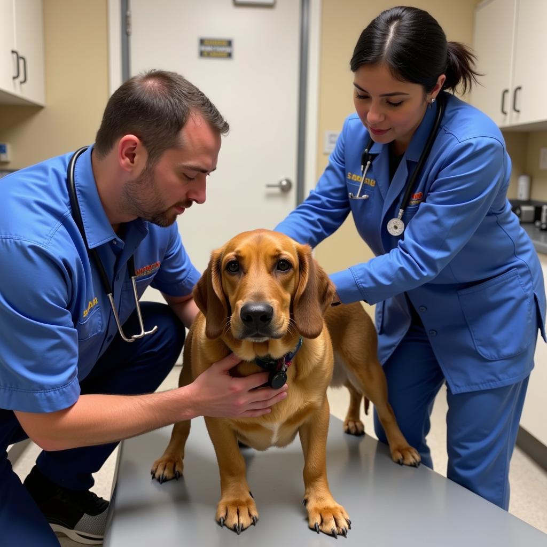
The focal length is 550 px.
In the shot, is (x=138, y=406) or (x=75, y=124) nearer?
(x=138, y=406)

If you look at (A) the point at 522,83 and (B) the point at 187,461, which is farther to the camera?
(A) the point at 522,83

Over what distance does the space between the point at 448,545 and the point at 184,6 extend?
3560mm

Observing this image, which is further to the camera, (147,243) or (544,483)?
(544,483)

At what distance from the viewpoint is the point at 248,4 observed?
3746 millimetres

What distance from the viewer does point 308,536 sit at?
135 centimetres

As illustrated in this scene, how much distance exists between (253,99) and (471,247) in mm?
2621

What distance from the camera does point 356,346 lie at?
1.77 meters

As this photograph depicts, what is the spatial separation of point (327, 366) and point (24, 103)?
3.09 m

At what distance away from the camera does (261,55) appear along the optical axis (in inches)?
151

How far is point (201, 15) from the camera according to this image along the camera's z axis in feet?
12.3

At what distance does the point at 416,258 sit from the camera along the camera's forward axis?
4.96 ft

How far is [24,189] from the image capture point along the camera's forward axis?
1316 millimetres

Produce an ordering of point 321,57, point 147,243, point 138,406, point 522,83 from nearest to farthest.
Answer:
point 138,406 < point 147,243 < point 522,83 < point 321,57

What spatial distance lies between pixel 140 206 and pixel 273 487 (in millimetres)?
867

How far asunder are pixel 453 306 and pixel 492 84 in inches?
99.1

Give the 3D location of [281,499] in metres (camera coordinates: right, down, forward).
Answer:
(0.02, 0.62, 1.51)

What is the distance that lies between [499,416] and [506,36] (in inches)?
107

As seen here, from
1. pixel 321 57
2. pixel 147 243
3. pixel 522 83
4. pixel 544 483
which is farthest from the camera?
pixel 321 57

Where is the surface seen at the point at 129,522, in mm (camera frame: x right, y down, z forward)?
(-362, 626, 1394)

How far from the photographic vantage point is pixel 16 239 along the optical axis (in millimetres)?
1198

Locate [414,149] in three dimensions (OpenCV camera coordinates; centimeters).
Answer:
(42, -37, 164)

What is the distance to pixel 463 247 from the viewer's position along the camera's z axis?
64.9 inches
